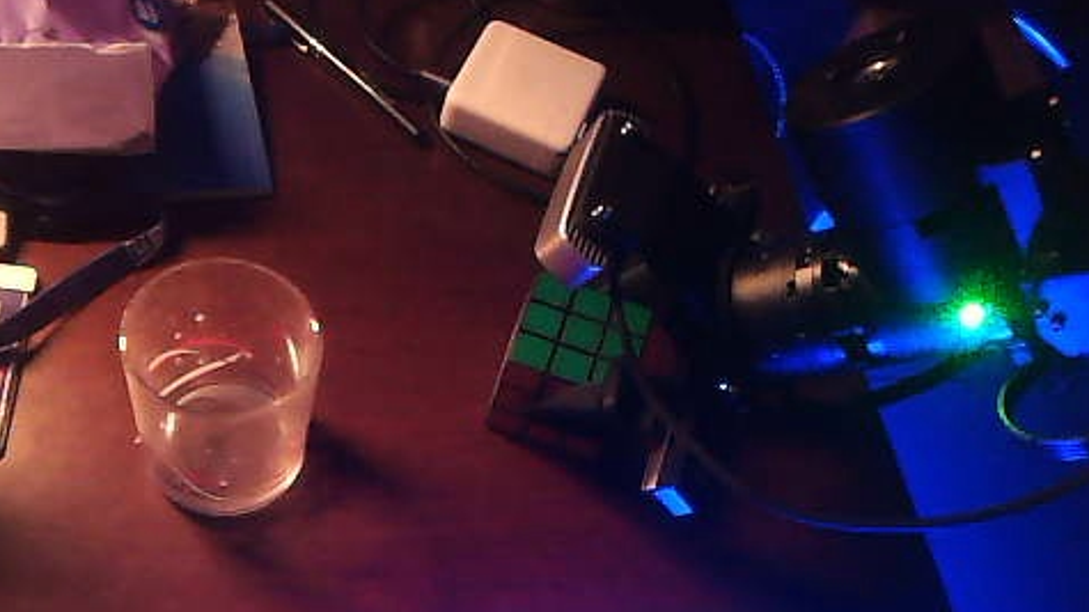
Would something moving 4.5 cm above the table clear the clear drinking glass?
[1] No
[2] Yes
[1]
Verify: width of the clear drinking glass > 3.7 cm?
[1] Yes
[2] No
[1]
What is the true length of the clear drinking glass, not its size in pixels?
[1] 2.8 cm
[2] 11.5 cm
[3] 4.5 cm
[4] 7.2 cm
[2]
